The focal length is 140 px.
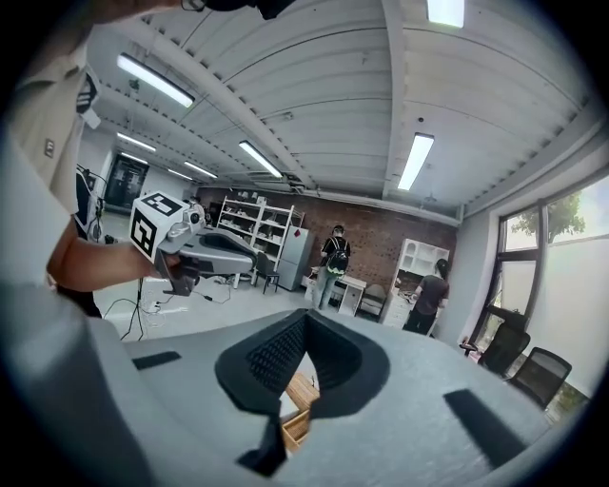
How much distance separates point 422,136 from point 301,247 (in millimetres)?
2937

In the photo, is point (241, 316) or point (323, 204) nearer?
point (241, 316)

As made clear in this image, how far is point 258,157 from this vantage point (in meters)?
2.414

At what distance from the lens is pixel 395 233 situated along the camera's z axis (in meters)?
3.020

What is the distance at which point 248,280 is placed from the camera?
3.234 m

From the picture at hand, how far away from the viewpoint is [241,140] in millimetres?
2543

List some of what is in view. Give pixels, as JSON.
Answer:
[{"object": "box", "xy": [297, 427]}]

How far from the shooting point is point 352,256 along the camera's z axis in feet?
11.061

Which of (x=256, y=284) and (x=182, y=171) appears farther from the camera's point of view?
(x=182, y=171)

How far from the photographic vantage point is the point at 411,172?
61.40 inches

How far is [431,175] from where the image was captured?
5.996ft

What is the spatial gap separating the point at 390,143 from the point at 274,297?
125.62 inches

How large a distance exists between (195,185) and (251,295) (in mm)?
6347

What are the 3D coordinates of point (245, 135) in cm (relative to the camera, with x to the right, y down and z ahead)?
(-118.3, -206.2, 235.6)

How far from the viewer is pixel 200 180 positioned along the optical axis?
5471mm

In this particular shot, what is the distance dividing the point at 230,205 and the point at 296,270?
3.789 m

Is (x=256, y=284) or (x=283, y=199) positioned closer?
(x=256, y=284)

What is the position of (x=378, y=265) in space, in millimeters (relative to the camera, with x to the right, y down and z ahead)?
(1659, 592, 3096)
